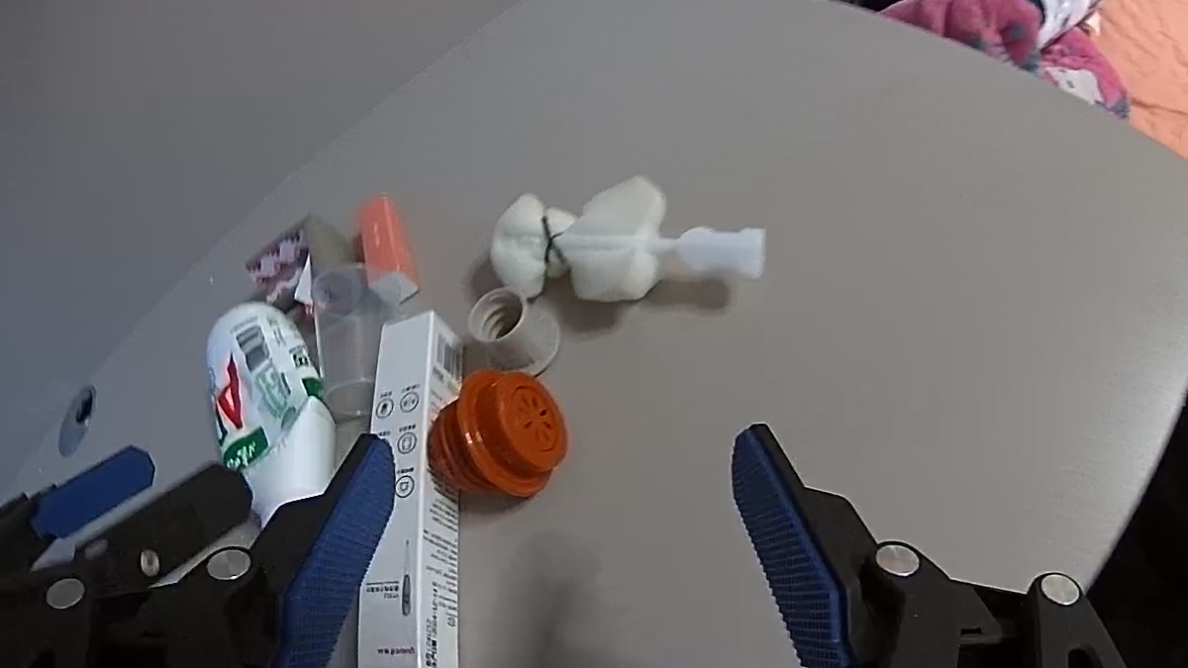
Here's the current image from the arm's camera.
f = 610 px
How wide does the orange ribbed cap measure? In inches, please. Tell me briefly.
About 1.8 inches across.
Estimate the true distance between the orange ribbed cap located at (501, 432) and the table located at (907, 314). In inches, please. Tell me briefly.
I'd say 5.7 inches.
